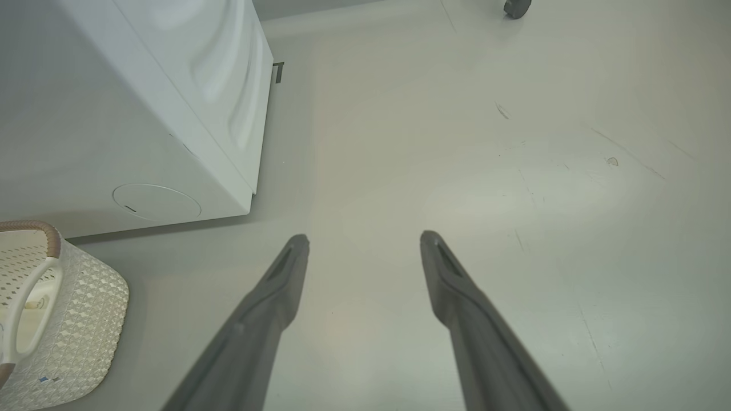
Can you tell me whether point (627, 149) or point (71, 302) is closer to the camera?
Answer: point (71, 302)
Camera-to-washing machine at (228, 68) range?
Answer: ~42.6 cm
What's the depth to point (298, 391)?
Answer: ~34.2 cm
